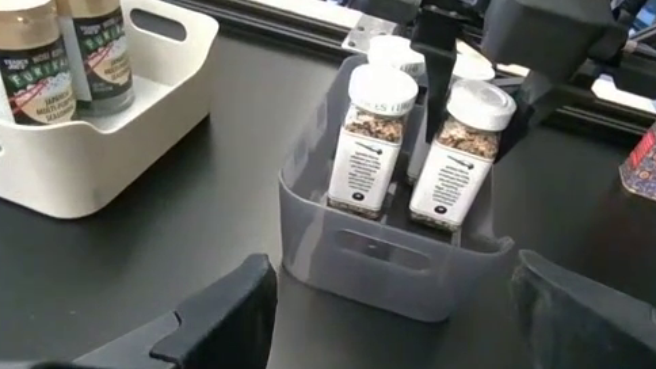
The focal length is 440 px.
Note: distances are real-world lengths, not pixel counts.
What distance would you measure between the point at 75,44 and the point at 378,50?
0.226 metres

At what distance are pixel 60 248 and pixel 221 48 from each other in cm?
31.2

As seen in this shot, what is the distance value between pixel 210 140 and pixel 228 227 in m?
0.104

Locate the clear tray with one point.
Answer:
(382, 251)

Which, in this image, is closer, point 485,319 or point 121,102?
point 485,319

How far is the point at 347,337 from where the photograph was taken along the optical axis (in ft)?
0.894

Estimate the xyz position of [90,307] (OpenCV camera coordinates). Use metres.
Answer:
(-0.140, 0.073, 0.264)

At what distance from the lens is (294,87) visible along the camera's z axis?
1.590ft

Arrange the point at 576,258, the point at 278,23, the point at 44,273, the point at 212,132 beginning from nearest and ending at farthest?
the point at 44,273 → the point at 576,258 → the point at 212,132 → the point at 278,23

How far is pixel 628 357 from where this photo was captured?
0.063m

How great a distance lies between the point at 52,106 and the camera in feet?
1.037

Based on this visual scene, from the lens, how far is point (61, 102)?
0.322m

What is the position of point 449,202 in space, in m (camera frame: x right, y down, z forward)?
(0.089, 0.014, 0.318)

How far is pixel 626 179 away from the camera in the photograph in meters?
0.439

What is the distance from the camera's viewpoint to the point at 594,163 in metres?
0.468

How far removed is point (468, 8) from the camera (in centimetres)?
25.8

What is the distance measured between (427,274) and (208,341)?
0.649 feet

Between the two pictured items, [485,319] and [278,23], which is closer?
[485,319]
